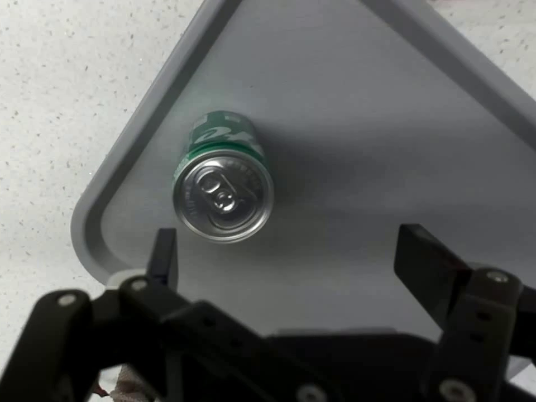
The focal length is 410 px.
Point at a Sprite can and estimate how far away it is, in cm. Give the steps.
Pixel: (222, 183)
Edge pixels: (173, 176), (271, 176)
Size in the image = 271 - 173 = 98 px
Physical size ≈ 4.8 cm
Distance from the camera = focal length · physical size / size in the image = 410 · 4.8 / 98 = 20.1 cm
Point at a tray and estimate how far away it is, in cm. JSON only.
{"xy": [408, 138], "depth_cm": 30.1}
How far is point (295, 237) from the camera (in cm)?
33.0
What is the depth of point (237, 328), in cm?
9.2
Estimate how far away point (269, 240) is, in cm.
33.2
